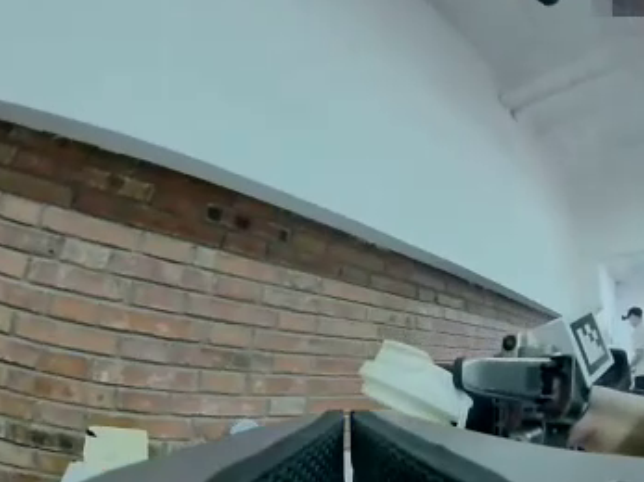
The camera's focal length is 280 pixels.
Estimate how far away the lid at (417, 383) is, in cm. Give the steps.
Real size ≈ 8.0 cm
Endpoints: (363, 365), (471, 401)
Size in the image = √((471 - 363)² + (401 - 365)²) = 114 px
Depth = focal length × real size / size in the image = 280 × 8.0 / 114 = 19.6 cm
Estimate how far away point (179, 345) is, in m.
0.572
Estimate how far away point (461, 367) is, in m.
0.176
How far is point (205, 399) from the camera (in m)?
0.588
